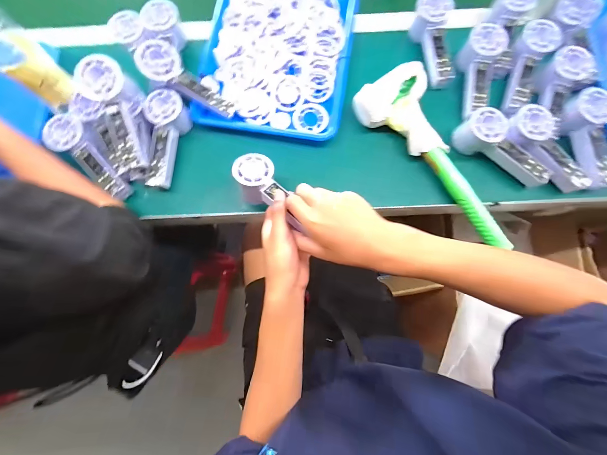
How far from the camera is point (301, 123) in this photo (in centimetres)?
46.9

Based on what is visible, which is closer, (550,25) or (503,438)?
(503,438)

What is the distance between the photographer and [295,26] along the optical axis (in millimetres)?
492

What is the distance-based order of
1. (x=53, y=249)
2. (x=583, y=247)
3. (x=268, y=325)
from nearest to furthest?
(x=53, y=249), (x=268, y=325), (x=583, y=247)

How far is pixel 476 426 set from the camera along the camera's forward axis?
8.72 inches

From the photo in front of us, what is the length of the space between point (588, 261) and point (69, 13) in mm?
1846

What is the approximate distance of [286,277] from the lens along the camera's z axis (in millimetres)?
328

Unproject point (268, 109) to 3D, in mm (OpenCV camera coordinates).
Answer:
(-61, -206, 467)

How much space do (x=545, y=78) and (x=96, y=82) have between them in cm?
68.8

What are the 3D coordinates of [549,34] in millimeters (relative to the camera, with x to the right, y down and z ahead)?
(403, -317, 440)

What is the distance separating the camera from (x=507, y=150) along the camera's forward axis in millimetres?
404

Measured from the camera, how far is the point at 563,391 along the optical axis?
0.224 metres

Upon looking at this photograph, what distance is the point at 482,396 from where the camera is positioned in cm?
25.0

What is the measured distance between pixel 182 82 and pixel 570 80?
2.014ft

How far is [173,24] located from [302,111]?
26.9 centimetres

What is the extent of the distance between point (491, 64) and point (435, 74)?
0.315ft

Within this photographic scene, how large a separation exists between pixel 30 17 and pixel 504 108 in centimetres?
145.6

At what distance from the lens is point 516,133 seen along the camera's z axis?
16.21 inches

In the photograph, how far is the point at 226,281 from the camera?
101.6cm

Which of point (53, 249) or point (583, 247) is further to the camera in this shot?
point (583, 247)

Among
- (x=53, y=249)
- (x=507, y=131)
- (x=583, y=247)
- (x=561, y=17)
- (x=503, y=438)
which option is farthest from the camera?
(x=583, y=247)

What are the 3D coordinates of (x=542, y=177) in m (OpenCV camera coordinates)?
(0.369, -0.077, 0.415)

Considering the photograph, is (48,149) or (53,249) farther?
(48,149)
